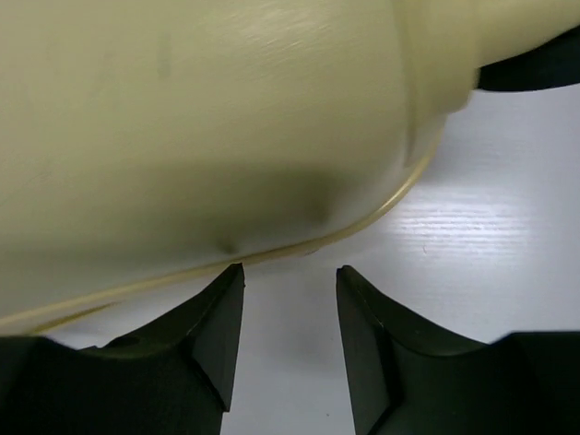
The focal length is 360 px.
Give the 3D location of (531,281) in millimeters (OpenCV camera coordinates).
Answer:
(172, 46, 253)

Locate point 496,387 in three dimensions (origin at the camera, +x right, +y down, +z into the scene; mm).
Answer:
(23, 19, 39)

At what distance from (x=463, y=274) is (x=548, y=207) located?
7.5cm

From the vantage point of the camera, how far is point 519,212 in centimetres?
25.7

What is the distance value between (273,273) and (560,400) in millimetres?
272

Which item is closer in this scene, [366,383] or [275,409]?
[366,383]

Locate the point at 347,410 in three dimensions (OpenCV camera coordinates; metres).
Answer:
(0.044, 0.150, 0.278)

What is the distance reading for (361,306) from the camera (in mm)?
99

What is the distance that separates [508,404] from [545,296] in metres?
0.267

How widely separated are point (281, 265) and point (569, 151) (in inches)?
8.97

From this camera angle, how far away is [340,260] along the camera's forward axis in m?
0.286

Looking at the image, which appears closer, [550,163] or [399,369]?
[399,369]

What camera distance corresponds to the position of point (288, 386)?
0.952 ft

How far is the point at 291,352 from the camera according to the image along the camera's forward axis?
291mm

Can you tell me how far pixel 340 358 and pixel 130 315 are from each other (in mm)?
176

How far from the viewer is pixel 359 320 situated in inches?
3.95

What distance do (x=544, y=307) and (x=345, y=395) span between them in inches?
6.25

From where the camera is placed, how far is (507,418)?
37 mm

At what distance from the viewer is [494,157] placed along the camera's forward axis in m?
0.264

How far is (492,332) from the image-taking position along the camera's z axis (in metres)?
0.257

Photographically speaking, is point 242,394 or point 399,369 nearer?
point 399,369

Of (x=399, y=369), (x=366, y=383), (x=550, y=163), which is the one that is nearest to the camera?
(x=399, y=369)

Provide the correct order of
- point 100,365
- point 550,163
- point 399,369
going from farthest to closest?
point 550,163 → point 399,369 → point 100,365
